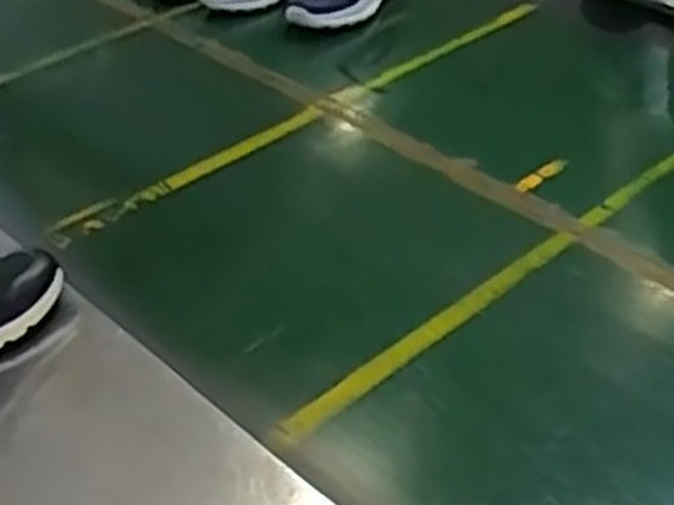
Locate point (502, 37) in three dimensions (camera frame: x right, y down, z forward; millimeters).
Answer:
(209, -267, 1214)

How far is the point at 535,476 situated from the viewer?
0.633 m

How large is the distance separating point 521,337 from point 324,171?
1.075 ft

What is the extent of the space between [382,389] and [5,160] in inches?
26.79

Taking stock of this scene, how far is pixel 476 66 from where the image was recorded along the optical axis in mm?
1215

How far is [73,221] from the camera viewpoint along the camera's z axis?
92.8 cm

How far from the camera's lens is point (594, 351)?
705 mm

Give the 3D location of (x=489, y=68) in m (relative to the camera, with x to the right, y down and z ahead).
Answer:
(0.193, -0.227, 1.212)

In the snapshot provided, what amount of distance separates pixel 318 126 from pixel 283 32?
261 mm

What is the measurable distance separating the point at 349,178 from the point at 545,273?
26.7cm

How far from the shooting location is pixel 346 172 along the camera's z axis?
98.8 cm

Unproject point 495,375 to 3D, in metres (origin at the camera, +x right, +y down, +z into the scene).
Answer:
(0.120, 0.093, 0.710)

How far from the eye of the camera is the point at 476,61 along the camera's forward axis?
1216mm

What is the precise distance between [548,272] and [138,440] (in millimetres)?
362

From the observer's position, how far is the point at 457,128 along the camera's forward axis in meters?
1.188

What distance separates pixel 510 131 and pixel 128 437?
68.0cm

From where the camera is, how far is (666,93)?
1091 mm

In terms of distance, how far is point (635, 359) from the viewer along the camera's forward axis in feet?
2.261
